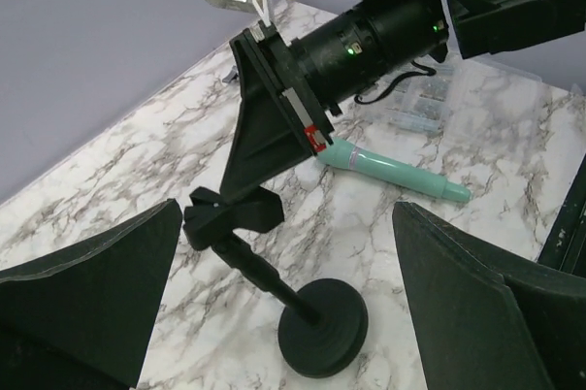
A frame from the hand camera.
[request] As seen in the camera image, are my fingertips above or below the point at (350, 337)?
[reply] above
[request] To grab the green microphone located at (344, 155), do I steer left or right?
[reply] right
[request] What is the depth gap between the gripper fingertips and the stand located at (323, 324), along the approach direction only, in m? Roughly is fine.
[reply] 0.05
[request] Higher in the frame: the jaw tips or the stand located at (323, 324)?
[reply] the jaw tips
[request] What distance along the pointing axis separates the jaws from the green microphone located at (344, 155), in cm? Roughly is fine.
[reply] 29
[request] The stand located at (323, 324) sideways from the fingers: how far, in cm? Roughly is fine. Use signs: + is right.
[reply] 3
